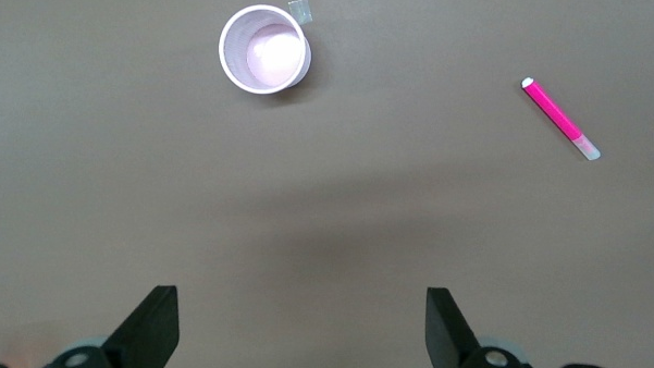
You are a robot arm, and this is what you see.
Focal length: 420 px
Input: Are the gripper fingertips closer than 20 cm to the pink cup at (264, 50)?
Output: No.
